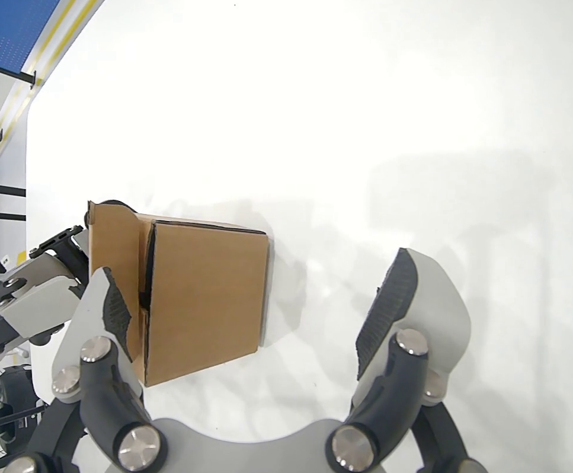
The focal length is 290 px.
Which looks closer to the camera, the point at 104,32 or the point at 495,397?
the point at 495,397

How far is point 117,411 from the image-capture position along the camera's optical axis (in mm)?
65

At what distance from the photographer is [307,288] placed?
0.184m

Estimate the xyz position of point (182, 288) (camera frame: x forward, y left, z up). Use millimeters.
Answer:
(141, 52, -27)

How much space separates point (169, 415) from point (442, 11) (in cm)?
35.9

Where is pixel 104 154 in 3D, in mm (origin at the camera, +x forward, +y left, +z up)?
(345, 230, 101)

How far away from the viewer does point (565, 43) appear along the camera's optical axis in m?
0.119

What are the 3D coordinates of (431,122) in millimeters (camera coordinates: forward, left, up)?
(149, -73, 56)

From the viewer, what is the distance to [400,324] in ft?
0.274

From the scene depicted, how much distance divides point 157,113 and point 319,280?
240 mm

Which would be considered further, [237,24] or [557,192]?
[237,24]

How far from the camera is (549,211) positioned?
12.3cm

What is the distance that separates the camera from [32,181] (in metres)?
0.488

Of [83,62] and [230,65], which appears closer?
[230,65]

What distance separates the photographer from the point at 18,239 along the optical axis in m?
1.893

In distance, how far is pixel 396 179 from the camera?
0.157 m

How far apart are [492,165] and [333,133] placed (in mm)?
84

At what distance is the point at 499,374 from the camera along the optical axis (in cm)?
12.9

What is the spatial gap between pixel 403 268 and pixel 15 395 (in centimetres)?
219.1

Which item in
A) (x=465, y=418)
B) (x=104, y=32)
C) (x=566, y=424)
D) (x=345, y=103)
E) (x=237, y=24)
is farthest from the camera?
(x=104, y=32)

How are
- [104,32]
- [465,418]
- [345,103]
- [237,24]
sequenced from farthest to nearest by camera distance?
[104,32], [237,24], [345,103], [465,418]

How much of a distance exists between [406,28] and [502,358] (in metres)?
0.171

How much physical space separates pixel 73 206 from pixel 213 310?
0.361m
